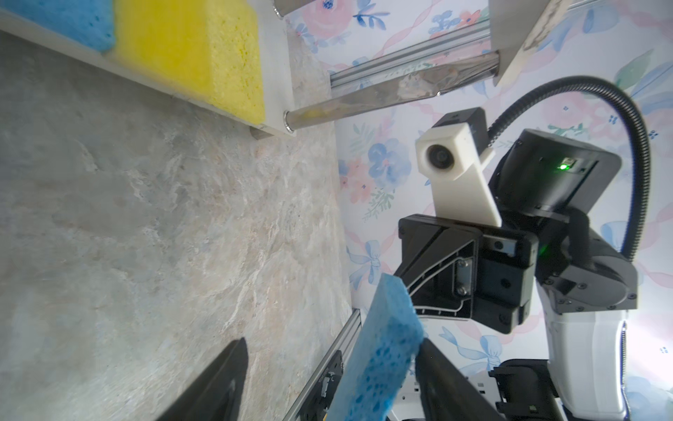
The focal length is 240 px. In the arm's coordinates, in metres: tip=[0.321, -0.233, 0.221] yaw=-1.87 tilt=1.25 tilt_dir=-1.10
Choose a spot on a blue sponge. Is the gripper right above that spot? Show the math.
Blue sponge: pixel (391, 335)
Spot straight below the gripper: (329, 352)
Offset right in the picture ~ 0.001 m
Offset up in the picture ~ 0.008 m
Picture right, in the arm's axes = (cos(yaw), sin(yaw)) = (cos(-1.87), sin(-1.87)) = (-0.295, -0.956)
Picture up, in the arm's axes = (-sin(yaw), cos(yaw)) = (0.956, -0.295)
Move = offset right * picture right + offset up * picture up = 0.001 * (-0.295, -0.956) + 0.008 * (0.956, -0.295) = (0.007, -0.003) m
Goal = tip + move = (0.321, -0.233) + (0.007, -0.003) = (0.328, -0.236) m
Length of the move = sqrt(0.007**2 + (-0.003)**2) = 0.008 m
Lined up (within 0.02 m)? 0.008 < 0.02, so yes
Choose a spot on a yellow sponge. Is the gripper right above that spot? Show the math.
Yellow sponge: pixel (190, 42)
Spot straight below the gripper: (329, 352)
Offset right in the picture ~ -0.003 m
Offset up in the picture ~ 0.202 m
Picture right, in the arm's axes = (cos(yaw), sin(yaw)) = (cos(-1.87), sin(-1.87)) = (-0.295, -0.956)
Picture up, in the arm's axes = (-sin(yaw), cos(yaw)) = (0.956, -0.295)
Move = offset right * picture right + offset up * picture up = -0.003 * (-0.295, -0.956) + 0.202 * (0.956, -0.295) = (0.194, -0.057) m
Goal = tip + move = (0.321, -0.233) + (0.194, -0.057) = (0.515, -0.290) m
Length of the move = sqrt(0.194**2 + (-0.057)**2) = 0.202 m
Lined up (within 0.02 m)? 0.202 >= 0.02, so no
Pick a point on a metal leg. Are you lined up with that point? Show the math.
Metal leg: pixel (431, 82)
Spot straight below the gripper: (329, 352)
Offset right in the picture ~ 0.165 m
Offset up in the picture ~ 0.238 m
Picture right, in the arm's axes = (cos(yaw), sin(yaw)) = (cos(-1.87), sin(-1.87)) = (-0.295, -0.956)
Picture up, in the arm's axes = (-sin(yaw), cos(yaw)) = (0.956, -0.295)
Move = offset right * picture right + offset up * picture up = 0.165 * (-0.295, -0.956) + 0.238 * (0.956, -0.295) = (0.179, -0.228) m
Goal = tip + move = (0.321, -0.233) + (0.179, -0.228) = (0.500, -0.461) m
Length of the move = sqrt(0.179**2 + (-0.228)**2) = 0.290 m
Lined up (within 0.02 m)? 0.290 >= 0.02, so no
